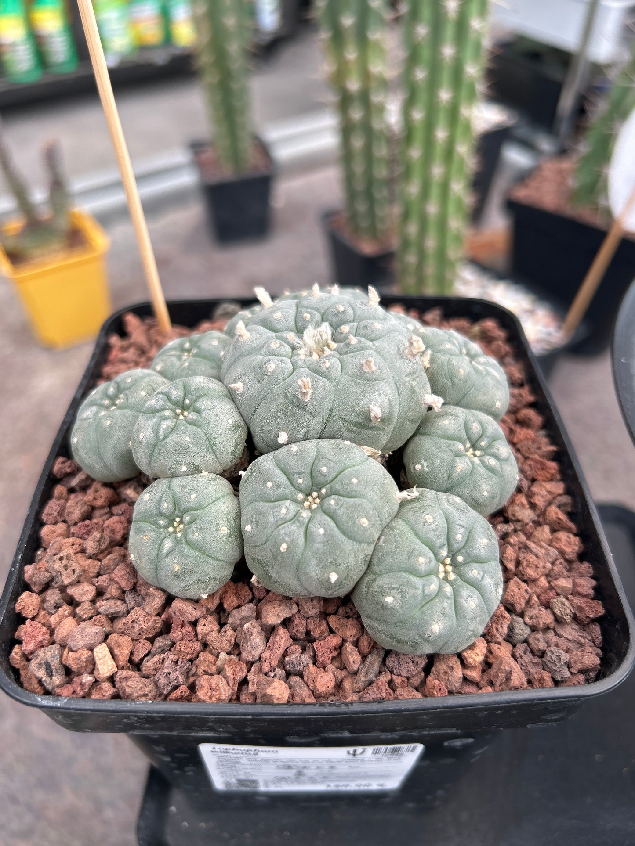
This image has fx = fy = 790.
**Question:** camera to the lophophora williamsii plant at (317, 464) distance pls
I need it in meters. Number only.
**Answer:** 0.213

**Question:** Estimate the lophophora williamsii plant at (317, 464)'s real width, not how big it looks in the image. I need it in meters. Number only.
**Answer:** 0.120

